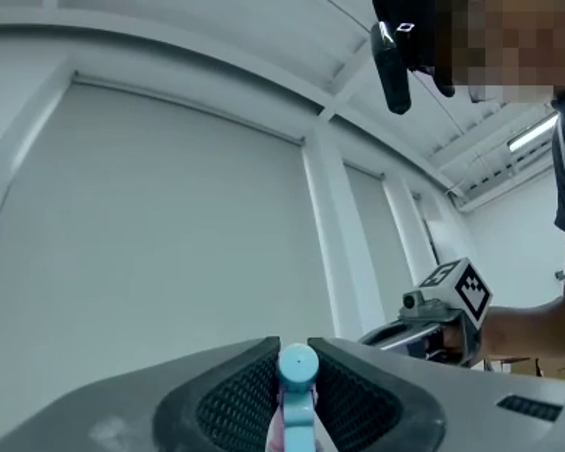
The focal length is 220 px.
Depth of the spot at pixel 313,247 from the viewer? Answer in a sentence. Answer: It's 1151 mm away.
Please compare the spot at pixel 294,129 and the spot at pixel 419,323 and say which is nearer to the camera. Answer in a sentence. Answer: That's the spot at pixel 419,323.
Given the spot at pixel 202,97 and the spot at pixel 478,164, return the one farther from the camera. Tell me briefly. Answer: The spot at pixel 478,164, by depth.
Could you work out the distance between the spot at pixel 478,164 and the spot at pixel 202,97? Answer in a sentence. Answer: That's roughly 3173 mm.
